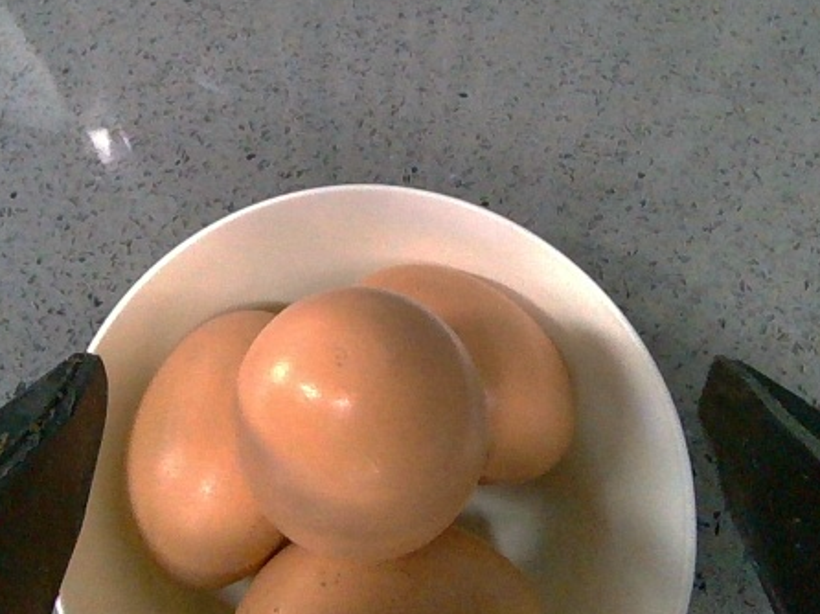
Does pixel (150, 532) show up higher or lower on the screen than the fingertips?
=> Lower
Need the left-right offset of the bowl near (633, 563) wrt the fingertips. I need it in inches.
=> Right by 1.9 inches
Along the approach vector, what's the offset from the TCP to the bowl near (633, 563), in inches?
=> 0.3 inches
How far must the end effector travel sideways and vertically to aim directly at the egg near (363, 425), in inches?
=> Left by 0.1 inches, down by 0.3 inches
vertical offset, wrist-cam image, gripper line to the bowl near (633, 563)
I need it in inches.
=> Down by 2.1 inches
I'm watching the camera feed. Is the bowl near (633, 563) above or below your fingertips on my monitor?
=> Below
